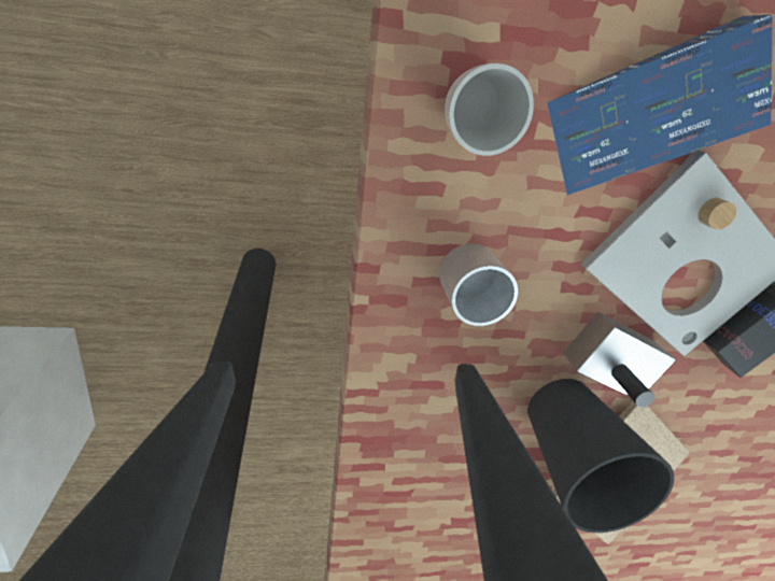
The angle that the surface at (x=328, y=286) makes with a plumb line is 90°.
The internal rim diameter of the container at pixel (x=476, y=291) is 1.7 in.
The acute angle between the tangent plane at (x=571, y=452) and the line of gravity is 7°.
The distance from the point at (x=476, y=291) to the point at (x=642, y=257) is 5.2 in.
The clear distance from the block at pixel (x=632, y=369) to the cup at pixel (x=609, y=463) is 0.5 in.
